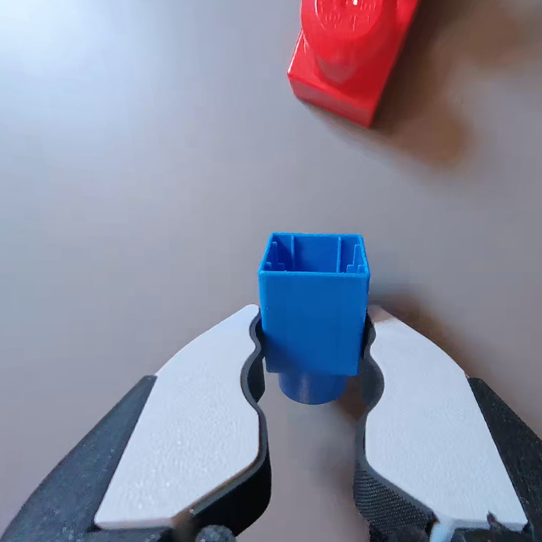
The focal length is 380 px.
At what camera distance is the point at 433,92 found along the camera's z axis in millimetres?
147

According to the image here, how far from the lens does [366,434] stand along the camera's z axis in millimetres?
71

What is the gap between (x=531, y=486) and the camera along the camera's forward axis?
0.186 ft

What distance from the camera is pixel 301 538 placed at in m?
0.163

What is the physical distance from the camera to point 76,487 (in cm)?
6.6

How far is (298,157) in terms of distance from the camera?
157 millimetres

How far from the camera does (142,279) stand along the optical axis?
17.2 centimetres

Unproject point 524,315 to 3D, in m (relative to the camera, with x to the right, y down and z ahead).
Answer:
(0.104, 0.020, 0.142)

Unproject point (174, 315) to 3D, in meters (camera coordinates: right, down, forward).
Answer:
(-0.041, 0.023, 0.170)

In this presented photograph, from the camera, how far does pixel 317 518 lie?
16.1 centimetres

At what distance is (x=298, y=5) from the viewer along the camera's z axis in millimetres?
155

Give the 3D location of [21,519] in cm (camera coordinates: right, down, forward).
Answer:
(-4.1, 4.2, 6.1)
